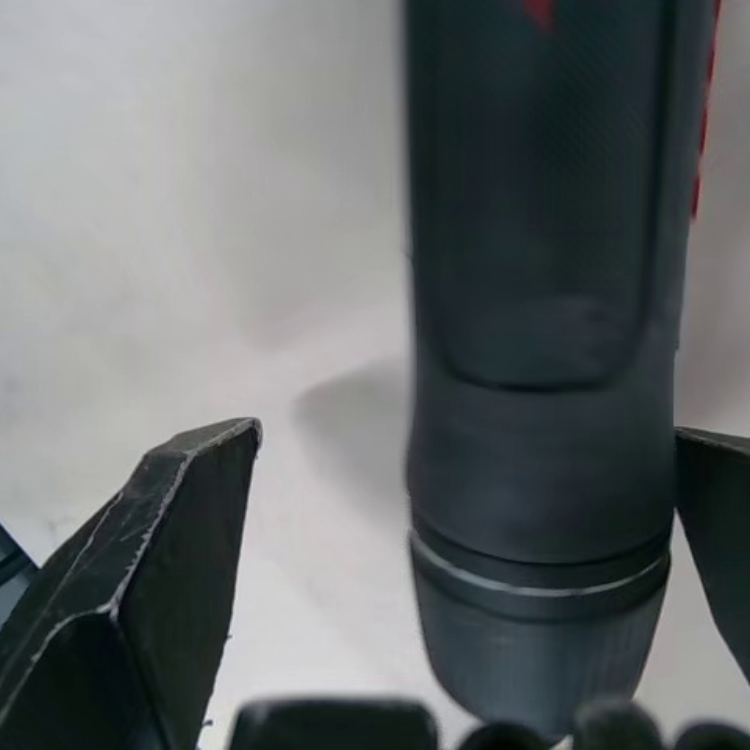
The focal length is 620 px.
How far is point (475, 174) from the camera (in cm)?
6.6
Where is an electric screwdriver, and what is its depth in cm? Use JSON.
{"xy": [553, 113], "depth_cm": 6.1}
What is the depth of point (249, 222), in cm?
10.3
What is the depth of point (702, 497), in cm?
9.1
